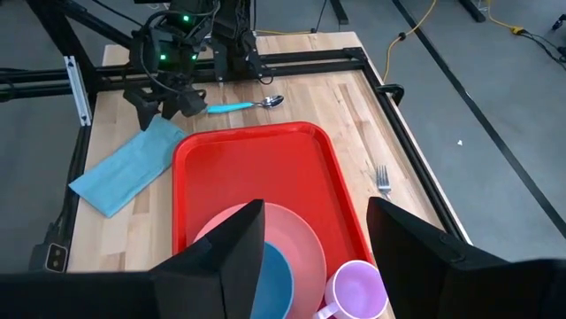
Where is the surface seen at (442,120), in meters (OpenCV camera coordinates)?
(1.097, -0.282, 2.039)

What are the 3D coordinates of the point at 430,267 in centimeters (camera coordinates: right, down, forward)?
(3.2, 2.4, 6.5)

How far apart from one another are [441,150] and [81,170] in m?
1.941

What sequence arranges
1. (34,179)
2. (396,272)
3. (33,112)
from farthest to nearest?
1. (33,112)
2. (34,179)
3. (396,272)

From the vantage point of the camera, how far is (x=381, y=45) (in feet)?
8.136

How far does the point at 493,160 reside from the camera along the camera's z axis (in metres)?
1.876

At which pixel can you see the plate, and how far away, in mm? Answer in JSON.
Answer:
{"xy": [296, 234], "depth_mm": 547}

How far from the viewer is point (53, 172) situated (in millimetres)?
1481

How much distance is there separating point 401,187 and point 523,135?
201.1 cm

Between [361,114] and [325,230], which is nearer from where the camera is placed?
[325,230]

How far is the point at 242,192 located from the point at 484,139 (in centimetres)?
201.1

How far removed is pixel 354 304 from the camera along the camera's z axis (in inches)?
18.98

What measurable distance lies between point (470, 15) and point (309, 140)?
3193 mm

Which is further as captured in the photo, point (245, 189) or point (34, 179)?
point (34, 179)

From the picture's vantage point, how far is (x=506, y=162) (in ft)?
6.160

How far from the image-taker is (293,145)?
0.678 m

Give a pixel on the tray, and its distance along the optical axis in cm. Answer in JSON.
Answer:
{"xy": [248, 173], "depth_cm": 62.6}

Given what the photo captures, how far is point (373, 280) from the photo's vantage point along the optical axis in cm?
45.6

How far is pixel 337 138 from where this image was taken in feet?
2.314
